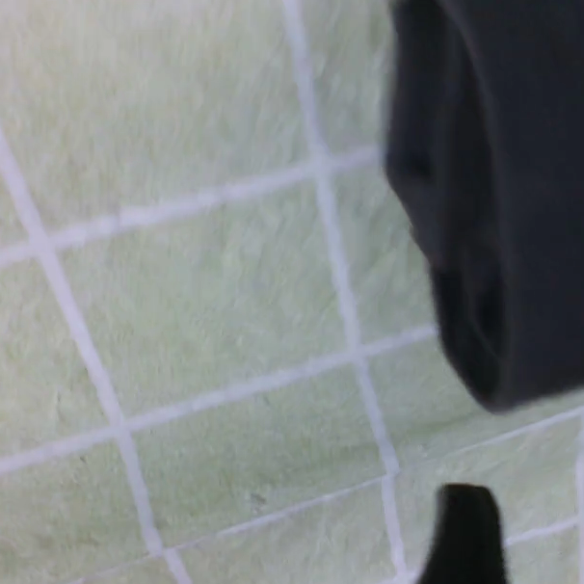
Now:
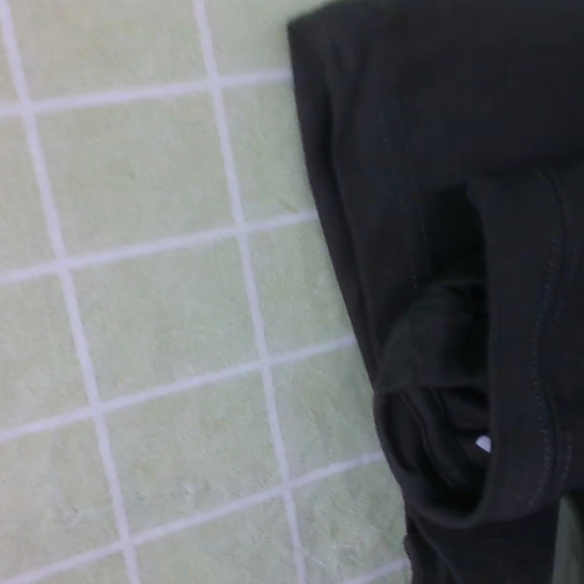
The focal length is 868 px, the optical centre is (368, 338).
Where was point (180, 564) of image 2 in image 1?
[53, 63]
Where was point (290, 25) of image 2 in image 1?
out of view
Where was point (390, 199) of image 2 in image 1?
out of view
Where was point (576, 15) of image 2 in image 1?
out of view
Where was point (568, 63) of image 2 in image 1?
out of view
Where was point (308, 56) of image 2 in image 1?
out of view
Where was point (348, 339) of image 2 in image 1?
out of view
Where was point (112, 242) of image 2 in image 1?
out of view
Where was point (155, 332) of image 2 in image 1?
out of view
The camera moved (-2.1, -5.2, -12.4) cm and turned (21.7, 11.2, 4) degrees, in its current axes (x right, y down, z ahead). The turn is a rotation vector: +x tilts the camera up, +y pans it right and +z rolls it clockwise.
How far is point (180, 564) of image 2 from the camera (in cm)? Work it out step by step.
In image 1: (53, 63)
Lens distortion: small
With the camera's turn undone = (53, 63) rotated by (-21.7, -11.2, -4) degrees = (-147, 421)
Parallax in x = -147 - 180 = -327 px
Pixels from centre = -147 - 368 = -515 px
Depth = (focal length * move right - pixels from centre * move ahead) / parallax = (868 * (-2.1) - (-515) * (-12.4)) / (-327) = (-1822.8 - 6386) / (-327) = -8208.8 / (-327) = 25.1 cm
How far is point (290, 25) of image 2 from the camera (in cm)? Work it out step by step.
In image 1: out of view, so can't triangulate
Estimated depth ≈ 23.6 cm
